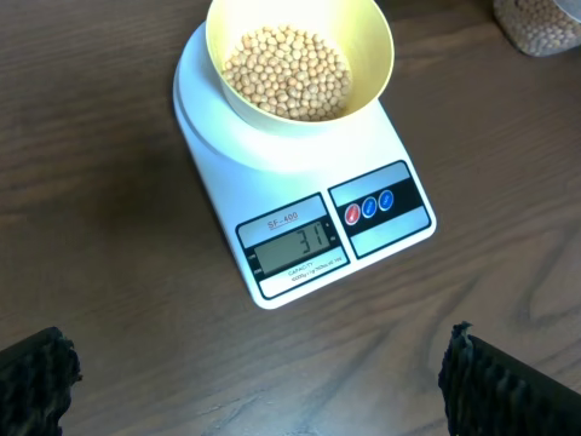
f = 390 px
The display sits 18 cm from the gripper's fingertips.
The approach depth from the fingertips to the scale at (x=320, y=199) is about 19 cm.
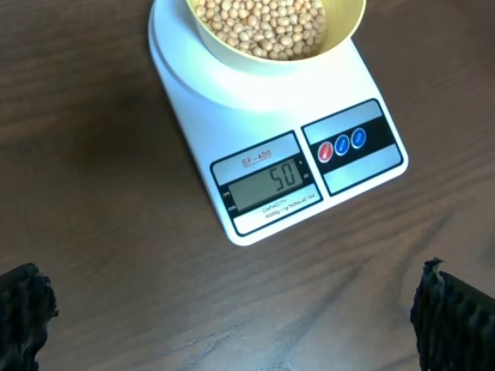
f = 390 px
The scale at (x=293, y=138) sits 20 cm from the gripper's fingertips.
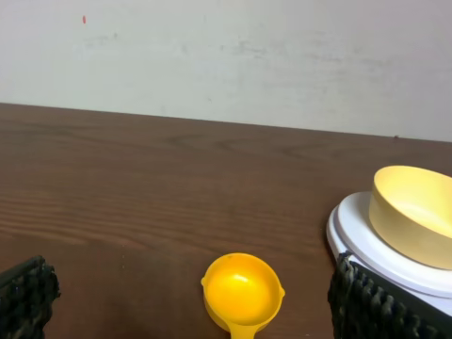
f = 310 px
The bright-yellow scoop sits 20 cm from the gripper's fingertips.
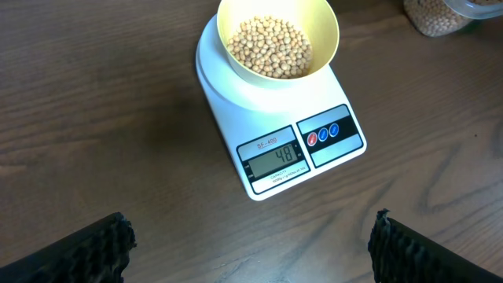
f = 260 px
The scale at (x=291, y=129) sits 20 cm from the gripper's fingertips.
